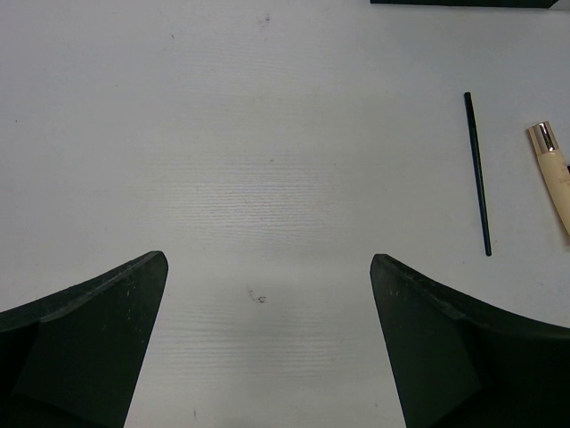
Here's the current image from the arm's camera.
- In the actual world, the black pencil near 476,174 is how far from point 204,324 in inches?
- approx 11.6 inches
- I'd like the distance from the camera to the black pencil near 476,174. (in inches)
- I'd estimate 13.2 inches.
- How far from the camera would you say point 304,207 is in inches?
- About 12.9 inches from the camera.
